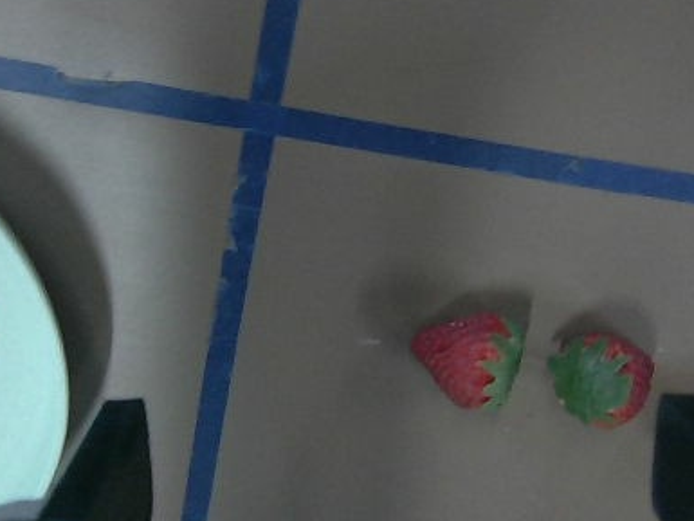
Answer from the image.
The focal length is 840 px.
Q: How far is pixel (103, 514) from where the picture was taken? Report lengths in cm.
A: 11.9
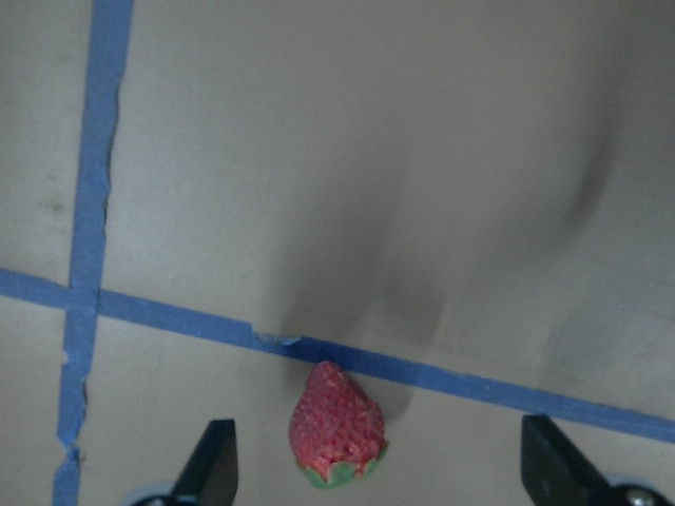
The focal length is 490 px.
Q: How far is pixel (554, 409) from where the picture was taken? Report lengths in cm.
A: 17.3
